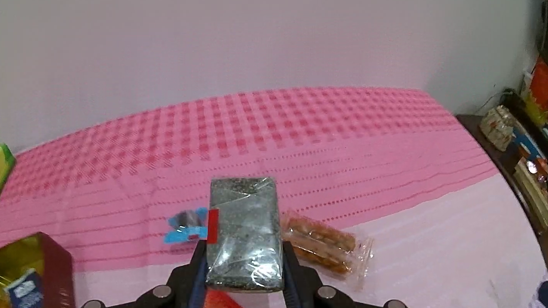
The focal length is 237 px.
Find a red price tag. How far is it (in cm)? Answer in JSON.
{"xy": [212, 225], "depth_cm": 11.3}
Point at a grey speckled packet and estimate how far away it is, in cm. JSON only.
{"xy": [243, 225], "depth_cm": 11.1}
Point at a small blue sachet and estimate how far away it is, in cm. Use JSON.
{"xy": [186, 225], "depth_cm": 21.4}
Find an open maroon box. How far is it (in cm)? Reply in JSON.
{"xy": [59, 271], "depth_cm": 17.6}
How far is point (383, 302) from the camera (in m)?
0.174
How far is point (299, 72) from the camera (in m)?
0.403
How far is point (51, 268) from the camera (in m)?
0.164
